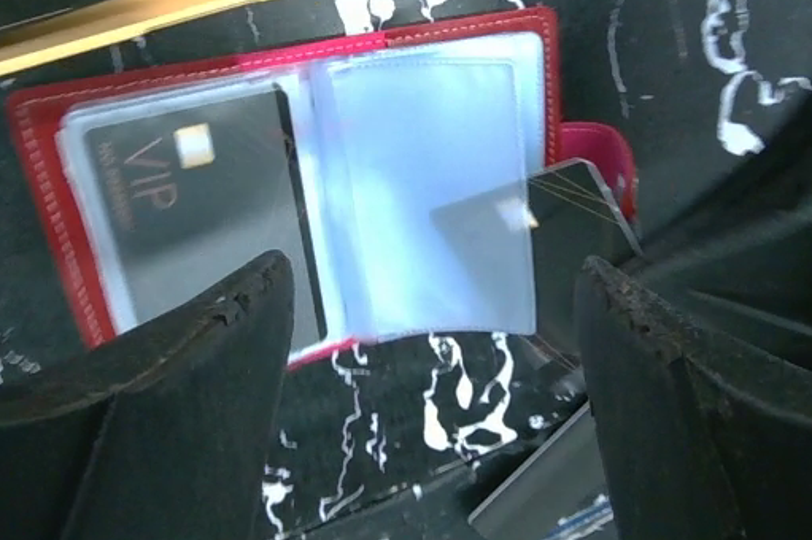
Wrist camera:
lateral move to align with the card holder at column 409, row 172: 0.008 m left
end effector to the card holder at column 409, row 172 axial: 0.058 m
